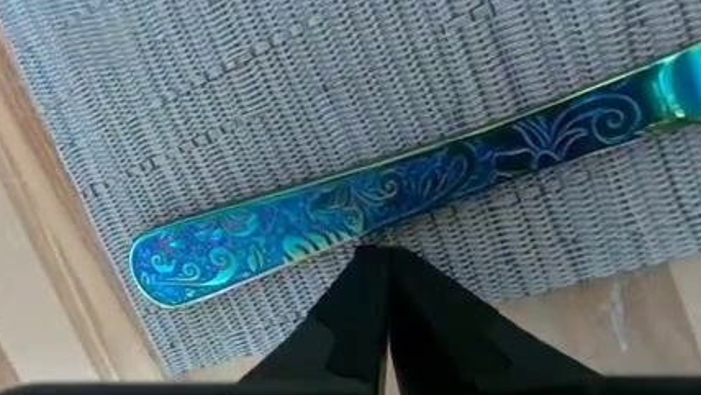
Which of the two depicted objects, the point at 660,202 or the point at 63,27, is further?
the point at 63,27

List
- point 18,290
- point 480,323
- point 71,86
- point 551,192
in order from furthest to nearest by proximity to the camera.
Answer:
point 18,290 > point 71,86 > point 551,192 > point 480,323

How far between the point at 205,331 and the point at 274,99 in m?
0.062

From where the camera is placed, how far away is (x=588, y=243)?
0.311ft

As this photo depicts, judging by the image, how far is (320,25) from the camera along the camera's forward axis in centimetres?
9.7

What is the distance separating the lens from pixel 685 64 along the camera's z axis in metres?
0.082

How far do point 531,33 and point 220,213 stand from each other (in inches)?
2.86

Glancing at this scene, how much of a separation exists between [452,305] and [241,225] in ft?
0.183

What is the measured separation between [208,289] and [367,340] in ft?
0.221

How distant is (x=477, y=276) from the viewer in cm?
10.4

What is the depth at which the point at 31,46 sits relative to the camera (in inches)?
4.61

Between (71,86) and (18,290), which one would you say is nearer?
(71,86)

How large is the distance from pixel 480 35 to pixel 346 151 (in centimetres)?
3.3

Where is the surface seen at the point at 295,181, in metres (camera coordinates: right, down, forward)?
(-0.011, -0.004, 0.111)

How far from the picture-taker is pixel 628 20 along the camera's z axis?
0.082 metres

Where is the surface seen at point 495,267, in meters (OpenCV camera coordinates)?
(0.027, 0.013, 0.102)

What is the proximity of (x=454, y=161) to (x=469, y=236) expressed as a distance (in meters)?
0.015

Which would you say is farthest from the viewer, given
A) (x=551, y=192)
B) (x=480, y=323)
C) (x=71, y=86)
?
(x=71, y=86)

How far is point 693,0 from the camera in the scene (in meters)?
0.079

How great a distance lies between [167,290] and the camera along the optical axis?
0.128 metres

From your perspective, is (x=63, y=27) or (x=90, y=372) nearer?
(x=63, y=27)

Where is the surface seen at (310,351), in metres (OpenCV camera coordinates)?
(-0.005, 0.018, 0.064)

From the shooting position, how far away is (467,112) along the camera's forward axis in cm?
9.4
